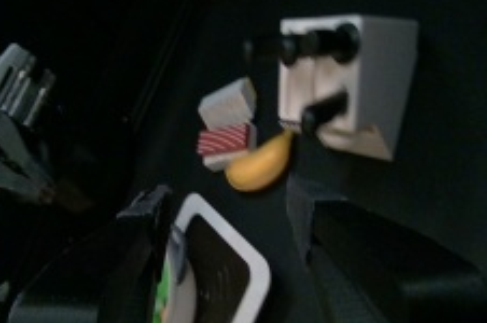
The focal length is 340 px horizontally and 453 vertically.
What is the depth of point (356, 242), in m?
0.09
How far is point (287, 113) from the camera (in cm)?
29.8
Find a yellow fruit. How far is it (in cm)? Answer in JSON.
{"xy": [257, 169], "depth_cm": 40.2}
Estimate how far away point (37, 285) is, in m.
0.08
